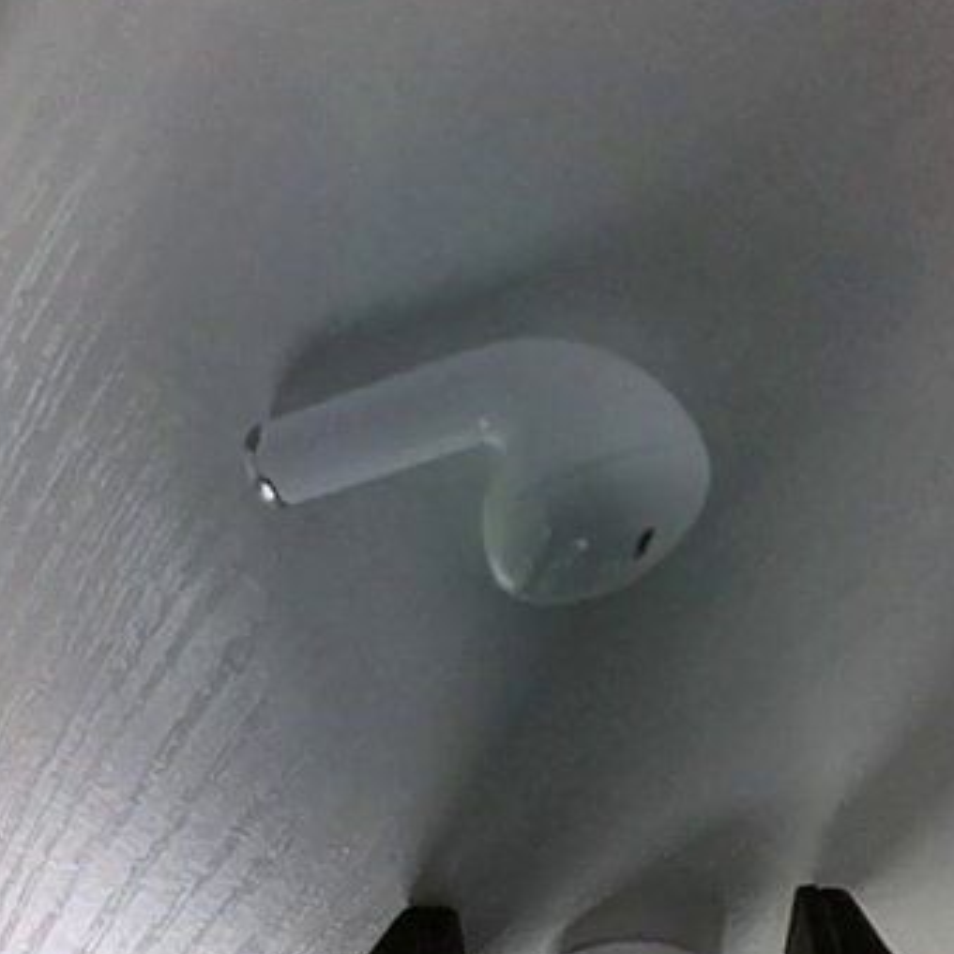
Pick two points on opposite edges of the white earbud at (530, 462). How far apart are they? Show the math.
Physical size: about 2.6 cm
Edges: (350, 393), (691, 524)
Size in the image = sqrt((691 - 350)^2 + (524 - 393)^2) = 365 px
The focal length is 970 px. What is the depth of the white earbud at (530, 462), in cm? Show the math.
Distance from the camera = focal length * physical size / size in the image = 970 * 2.6 / 365 = 6.9 cm
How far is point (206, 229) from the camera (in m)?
0.061
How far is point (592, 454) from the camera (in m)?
0.068
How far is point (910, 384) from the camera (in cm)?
7.2
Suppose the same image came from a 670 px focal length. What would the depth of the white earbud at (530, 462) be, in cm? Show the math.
Distance from the camera = focal length * physical size / size in the image = 670 * 2.6 / 365 = 4.8 cm
